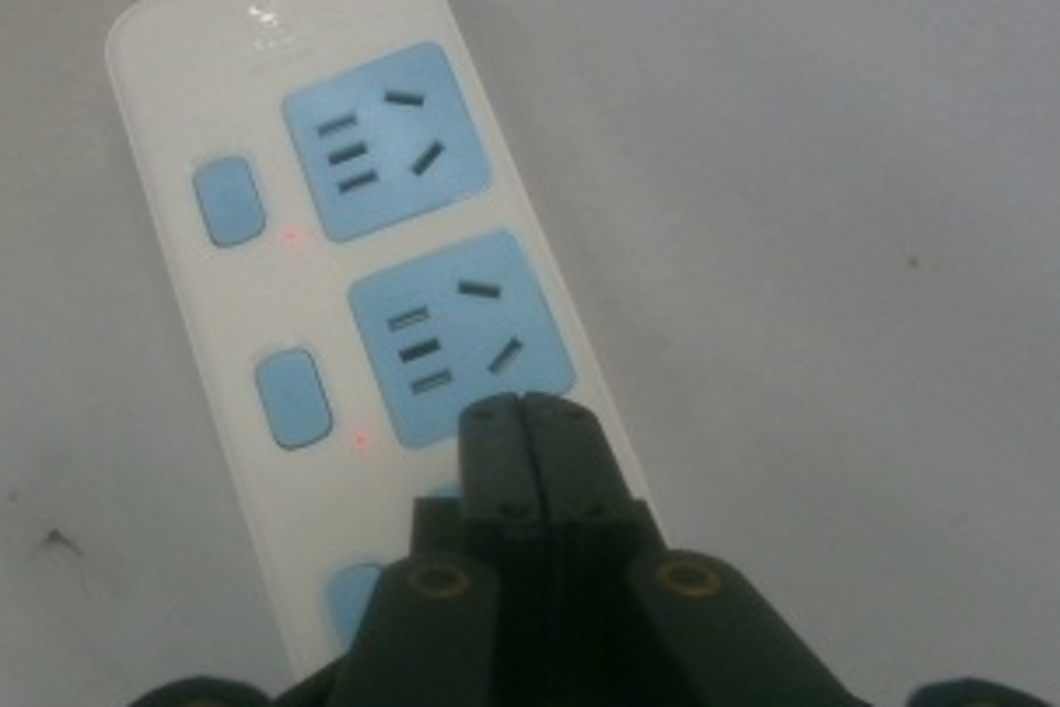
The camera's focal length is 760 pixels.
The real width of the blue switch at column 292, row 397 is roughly 0.012 meters.
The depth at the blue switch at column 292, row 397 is 0.139 meters.
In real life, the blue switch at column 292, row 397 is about 0.018 meters long.
